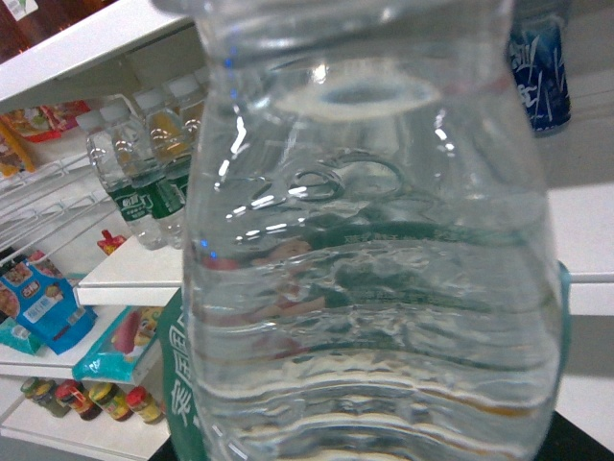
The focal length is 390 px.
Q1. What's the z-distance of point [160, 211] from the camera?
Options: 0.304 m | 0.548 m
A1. 0.548 m

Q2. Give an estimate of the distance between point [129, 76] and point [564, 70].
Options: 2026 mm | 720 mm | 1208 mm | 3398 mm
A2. 720 mm

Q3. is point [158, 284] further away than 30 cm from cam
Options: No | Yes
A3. Yes

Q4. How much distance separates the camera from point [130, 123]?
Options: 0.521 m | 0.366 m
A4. 0.521 m

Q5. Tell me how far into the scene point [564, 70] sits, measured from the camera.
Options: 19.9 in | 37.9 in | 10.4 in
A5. 19.9 in

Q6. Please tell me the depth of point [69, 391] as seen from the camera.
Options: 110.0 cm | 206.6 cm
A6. 110.0 cm

